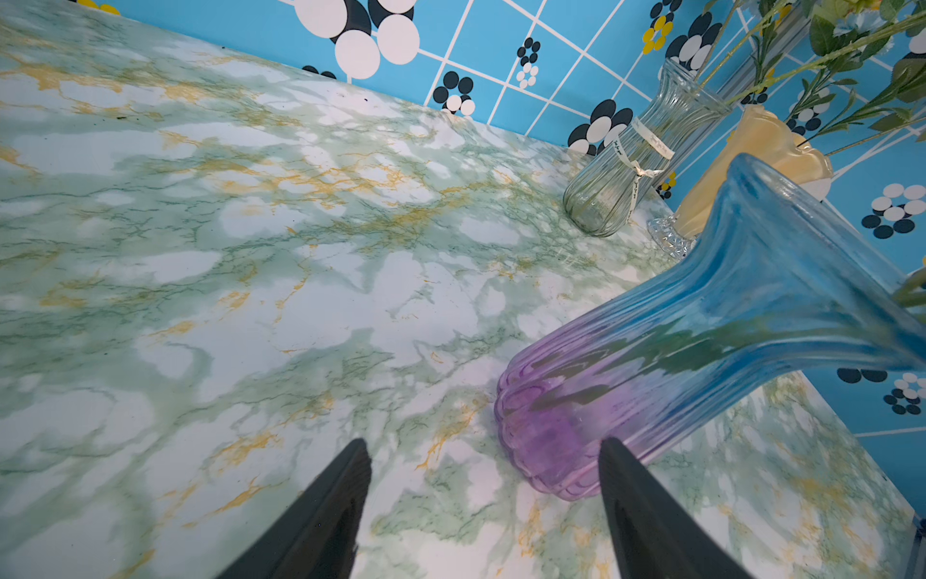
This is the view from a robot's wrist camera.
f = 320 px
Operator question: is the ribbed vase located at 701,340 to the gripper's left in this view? no
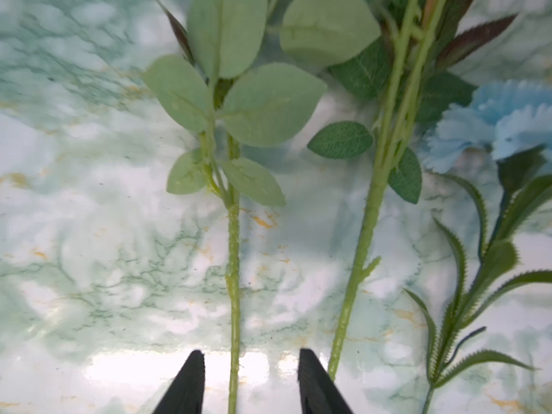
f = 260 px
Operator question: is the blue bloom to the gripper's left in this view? no
